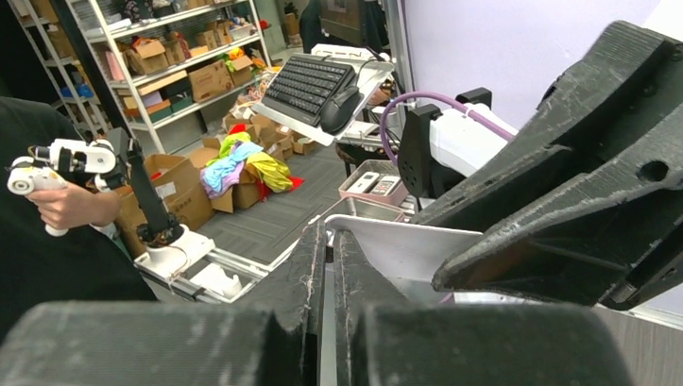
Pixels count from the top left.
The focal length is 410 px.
From the camera, how far is pixel (652, 132)?
0.139 metres.
Depth reading at pixel (516, 272)?
0.160 metres.
What is the true 3D distance from pixel (22, 132) to pixel (287, 242)?
1.637 metres.
